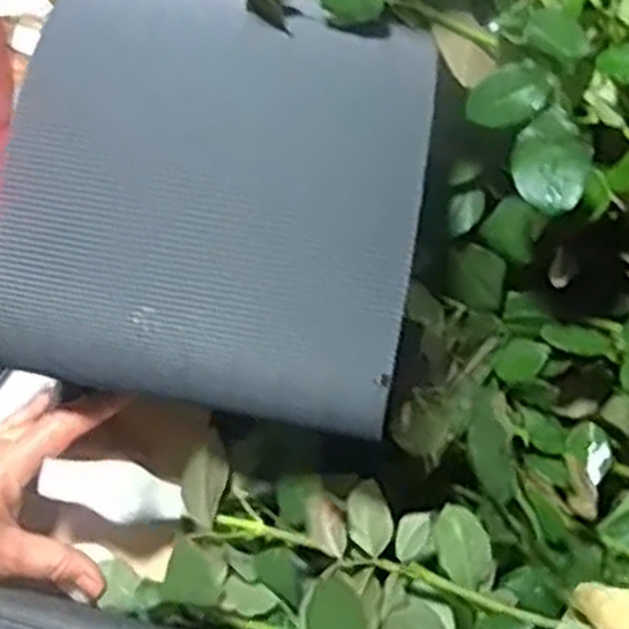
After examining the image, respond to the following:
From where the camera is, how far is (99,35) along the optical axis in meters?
0.469

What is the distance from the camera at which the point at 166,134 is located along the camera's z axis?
472mm

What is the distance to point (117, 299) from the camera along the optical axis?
46.3 cm

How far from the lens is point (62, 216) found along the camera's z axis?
0.461 metres

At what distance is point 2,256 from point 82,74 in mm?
108

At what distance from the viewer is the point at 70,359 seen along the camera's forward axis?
46.5 cm

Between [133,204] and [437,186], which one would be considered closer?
[133,204]

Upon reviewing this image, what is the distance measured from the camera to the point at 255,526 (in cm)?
55.3

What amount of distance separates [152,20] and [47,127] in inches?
3.37

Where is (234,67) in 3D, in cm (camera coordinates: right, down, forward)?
(-4.3, -13.6, 47.9)

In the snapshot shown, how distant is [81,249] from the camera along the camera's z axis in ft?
1.512

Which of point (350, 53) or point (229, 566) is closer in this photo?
point (350, 53)

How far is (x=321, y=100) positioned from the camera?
47.3 cm

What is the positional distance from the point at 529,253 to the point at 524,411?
12.7 cm

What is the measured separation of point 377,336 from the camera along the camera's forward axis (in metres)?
0.456

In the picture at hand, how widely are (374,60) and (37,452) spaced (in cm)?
29.6

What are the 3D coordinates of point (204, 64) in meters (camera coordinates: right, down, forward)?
(-0.060, -0.138, 0.478)

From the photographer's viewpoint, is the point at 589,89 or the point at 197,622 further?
the point at 197,622

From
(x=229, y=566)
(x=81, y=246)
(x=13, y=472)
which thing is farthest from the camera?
(x=229, y=566)

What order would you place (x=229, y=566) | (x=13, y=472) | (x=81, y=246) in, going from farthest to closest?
(x=229, y=566) → (x=13, y=472) → (x=81, y=246)

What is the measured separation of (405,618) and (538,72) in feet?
1.032

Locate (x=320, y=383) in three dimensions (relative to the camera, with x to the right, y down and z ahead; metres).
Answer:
(0.002, 0.035, 0.472)

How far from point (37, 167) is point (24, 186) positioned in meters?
0.012
